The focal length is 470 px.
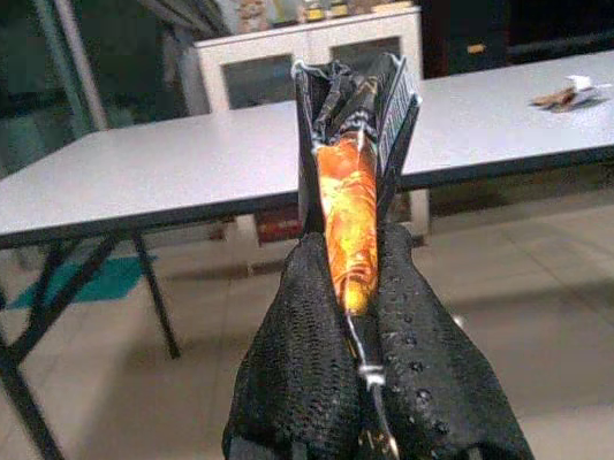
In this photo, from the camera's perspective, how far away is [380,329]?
2.66 inches

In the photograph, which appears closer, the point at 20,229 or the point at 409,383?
the point at 409,383

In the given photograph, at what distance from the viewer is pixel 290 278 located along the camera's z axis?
81mm

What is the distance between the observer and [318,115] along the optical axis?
0.371 ft

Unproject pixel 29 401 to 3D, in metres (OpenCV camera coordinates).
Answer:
(-0.454, 0.282, 0.770)

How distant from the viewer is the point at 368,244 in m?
0.08

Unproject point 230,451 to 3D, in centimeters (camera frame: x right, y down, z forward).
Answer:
(-0.9, 2.8, 5.9)

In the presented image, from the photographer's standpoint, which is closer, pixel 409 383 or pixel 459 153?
pixel 409 383

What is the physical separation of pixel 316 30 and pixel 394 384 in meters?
1.52

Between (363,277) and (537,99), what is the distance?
82.5cm

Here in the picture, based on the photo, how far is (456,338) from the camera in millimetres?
69

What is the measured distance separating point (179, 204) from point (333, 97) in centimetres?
52.1

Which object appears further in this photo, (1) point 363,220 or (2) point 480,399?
(1) point 363,220

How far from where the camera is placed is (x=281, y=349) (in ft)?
0.22

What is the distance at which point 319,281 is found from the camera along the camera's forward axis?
76mm

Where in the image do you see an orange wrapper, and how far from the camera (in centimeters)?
(349, 228), 8.2 centimeters

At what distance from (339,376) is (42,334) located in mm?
901

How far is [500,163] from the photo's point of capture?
56.4 centimetres
